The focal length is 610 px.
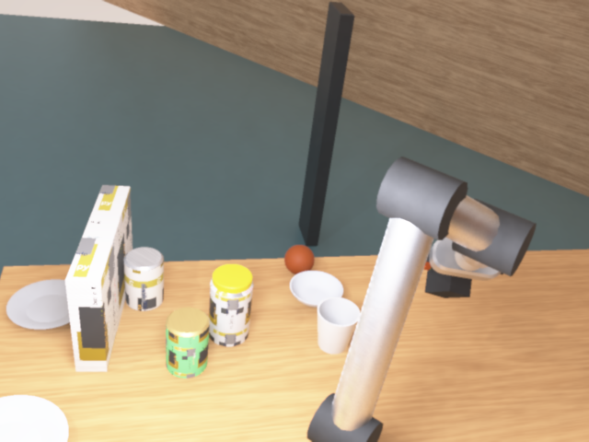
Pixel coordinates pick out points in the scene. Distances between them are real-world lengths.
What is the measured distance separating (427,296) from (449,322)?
0.089 m

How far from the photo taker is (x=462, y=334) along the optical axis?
1270mm

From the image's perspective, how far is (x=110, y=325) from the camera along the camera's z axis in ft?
3.616

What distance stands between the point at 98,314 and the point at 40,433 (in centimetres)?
19.7

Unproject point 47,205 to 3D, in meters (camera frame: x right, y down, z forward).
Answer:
(-1.075, -0.066, 2.715)

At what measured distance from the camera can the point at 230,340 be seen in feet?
3.790

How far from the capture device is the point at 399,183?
2.384ft

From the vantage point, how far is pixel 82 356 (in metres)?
1.066

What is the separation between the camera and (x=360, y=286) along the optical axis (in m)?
1.370

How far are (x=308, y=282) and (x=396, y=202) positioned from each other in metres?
0.645

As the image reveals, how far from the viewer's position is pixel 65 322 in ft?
3.801

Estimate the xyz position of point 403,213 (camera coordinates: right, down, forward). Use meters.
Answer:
(0.133, -0.009, 0.731)

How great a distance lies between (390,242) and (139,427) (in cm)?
54.0

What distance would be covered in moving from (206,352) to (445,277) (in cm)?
44.4

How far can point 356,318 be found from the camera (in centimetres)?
116.9

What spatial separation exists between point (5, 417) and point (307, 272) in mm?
638

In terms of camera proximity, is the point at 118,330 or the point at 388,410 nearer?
the point at 388,410

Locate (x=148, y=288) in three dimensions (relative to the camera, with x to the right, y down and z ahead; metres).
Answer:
(-0.282, 0.132, 1.197)

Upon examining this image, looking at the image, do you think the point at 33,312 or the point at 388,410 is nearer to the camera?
the point at 388,410

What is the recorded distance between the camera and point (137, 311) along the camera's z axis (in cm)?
122.7
